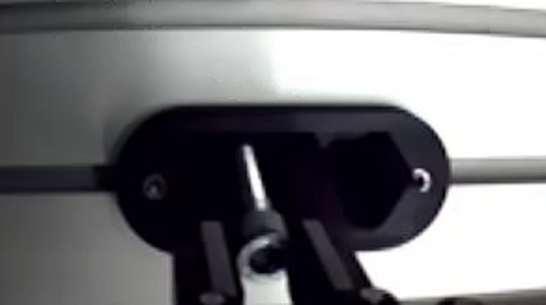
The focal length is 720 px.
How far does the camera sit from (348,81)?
0.221 m

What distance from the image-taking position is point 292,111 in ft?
0.704

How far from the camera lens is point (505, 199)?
0.242 meters

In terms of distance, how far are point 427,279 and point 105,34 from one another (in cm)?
13.5

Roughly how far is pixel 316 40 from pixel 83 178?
8.4 centimetres

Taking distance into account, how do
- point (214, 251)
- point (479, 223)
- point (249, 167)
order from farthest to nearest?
point (479, 223) > point (249, 167) > point (214, 251)

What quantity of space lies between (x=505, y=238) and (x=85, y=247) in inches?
5.71

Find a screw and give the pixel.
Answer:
(154, 188)

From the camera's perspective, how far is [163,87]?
0.693 ft

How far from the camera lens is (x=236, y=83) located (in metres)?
0.215

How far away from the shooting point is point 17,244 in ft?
0.704

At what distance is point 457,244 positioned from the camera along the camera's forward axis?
24.3 centimetres

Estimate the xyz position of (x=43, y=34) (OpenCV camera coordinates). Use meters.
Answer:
(-0.066, -0.035, 0.201)

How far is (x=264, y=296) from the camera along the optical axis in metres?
0.236

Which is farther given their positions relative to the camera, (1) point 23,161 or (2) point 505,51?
(2) point 505,51

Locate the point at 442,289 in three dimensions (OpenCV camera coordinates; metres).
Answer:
(0.061, 0.047, 0.246)

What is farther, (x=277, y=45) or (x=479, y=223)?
(x=479, y=223)

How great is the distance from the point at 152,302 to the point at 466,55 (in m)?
0.130
